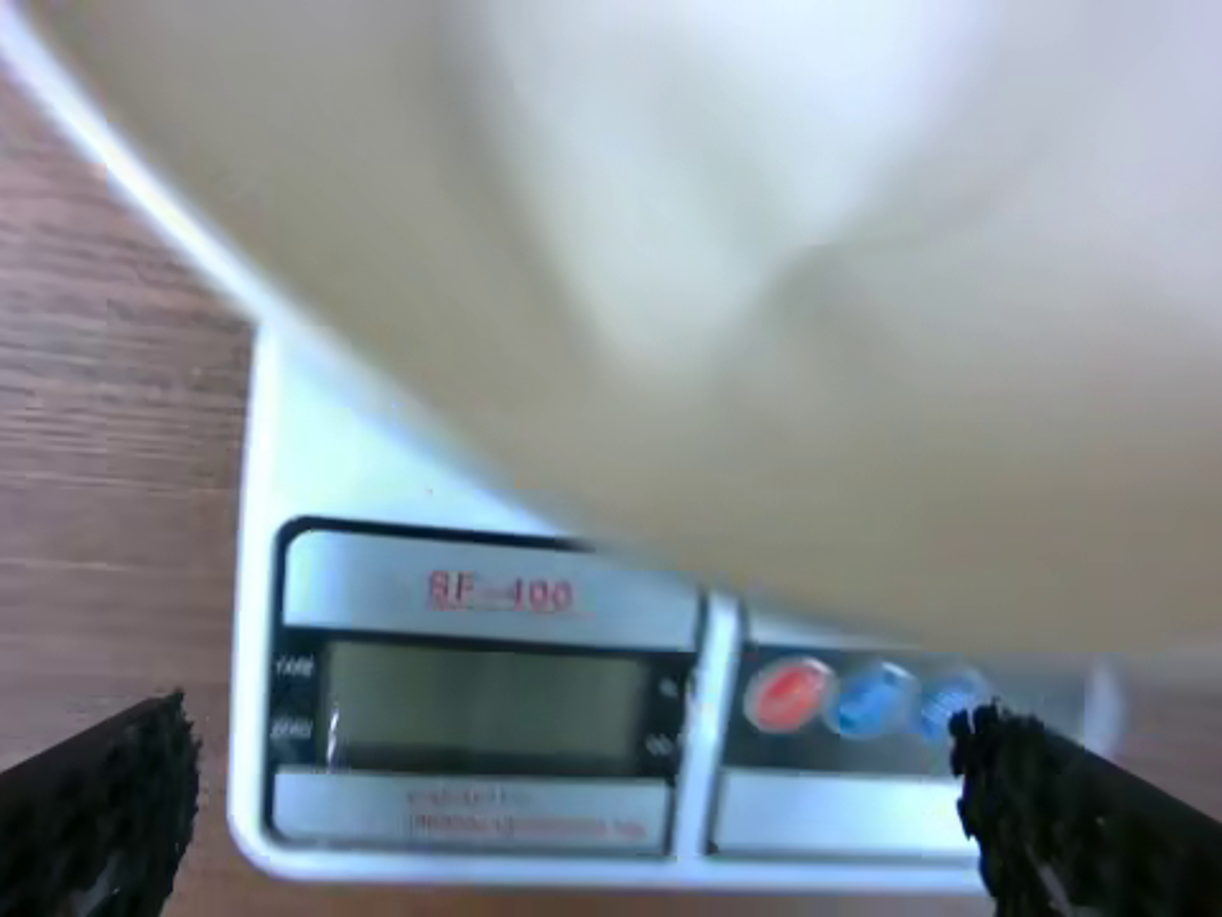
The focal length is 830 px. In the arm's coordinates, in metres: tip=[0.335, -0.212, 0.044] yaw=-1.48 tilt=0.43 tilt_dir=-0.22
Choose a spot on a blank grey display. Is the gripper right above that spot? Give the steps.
Blank grey display: pixel (411, 696)
Where the gripper would land: (560, 661)
Error right in the image ~ -0.024 m
Error up in the image ~ -0.005 m
Image right, in the arm's axes = (cos(yaw), sin(yaw)) = (cos(-1.48), sin(-1.48)) = (0.091, -0.996)
Image up, in the arm's axes = (-sin(yaw), cos(yaw)) = (0.996, 0.091)
Move = error right * image right + error up * image up = -0.024 * (0.091, -0.996) + (-0.005) * (0.996, 0.091) = (-0.007, 0.023) m
New position = tip + move = (0.335, -0.212) + (-0.007, 0.023) = (0.328, -0.189) m
Length of the move = sqrt((-0.007)**2 + 0.023**2) = 0.024 m
Lined up (within 0.02 m)? 0.024 >= 0.02, so no
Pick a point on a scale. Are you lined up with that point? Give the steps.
Scale: pixel (535, 717)
Where the gripper would land: (560, 661)
Error right in the image ~ -0.004 m
Error up in the image ~ -0.010 m
Image right, in the arm's axes = (cos(yaw), sin(yaw)) = (cos(-1.48), sin(-1.48)) = (0.091, -0.996)
Image up, in the arm's axes = (-sin(yaw), cos(yaw)) = (0.996, 0.091)
Move = error right * image right + error up * image up = -0.004 * (0.091, -0.996) + (-0.010) * (0.996, 0.091) = (-0.010, 0.003) m
New position = tip + move = (0.335, -0.212) + (-0.010, 0.003) = (0.325, -0.209) m
Length of the move = sqrt((-0.010)**2 + 0.003**2) = 0.010 m
Lined up (within 0.02 m)? 0.010 < 0.02, so yes
